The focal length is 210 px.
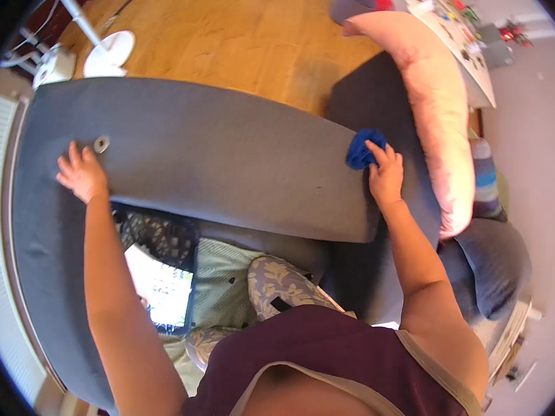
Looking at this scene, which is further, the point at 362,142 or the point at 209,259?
the point at 209,259

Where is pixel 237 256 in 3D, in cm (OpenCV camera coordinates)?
(-12.2, 14.6, 62.9)

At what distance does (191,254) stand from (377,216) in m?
0.492

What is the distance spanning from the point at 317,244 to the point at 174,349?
2.115 feet

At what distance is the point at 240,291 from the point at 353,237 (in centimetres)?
40.3

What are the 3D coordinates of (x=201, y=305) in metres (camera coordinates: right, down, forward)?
(-0.233, 0.294, 0.569)

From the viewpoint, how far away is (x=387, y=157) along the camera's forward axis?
38.2 cm

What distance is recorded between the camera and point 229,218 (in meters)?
0.404

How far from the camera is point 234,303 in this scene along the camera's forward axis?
62.3cm

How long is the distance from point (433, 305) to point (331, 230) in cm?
24.8

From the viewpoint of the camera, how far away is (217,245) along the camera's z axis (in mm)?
582

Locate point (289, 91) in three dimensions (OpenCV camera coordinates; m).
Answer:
(0.053, -0.612, 0.994)

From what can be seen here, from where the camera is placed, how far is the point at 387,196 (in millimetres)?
376

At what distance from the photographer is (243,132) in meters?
0.353

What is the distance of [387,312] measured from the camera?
0.481 m

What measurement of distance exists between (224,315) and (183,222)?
32.4cm

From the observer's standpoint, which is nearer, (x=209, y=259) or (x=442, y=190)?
(x=442, y=190)

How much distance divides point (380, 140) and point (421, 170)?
8.36 inches

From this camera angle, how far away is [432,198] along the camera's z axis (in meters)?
0.499

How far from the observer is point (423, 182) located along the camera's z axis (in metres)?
0.494
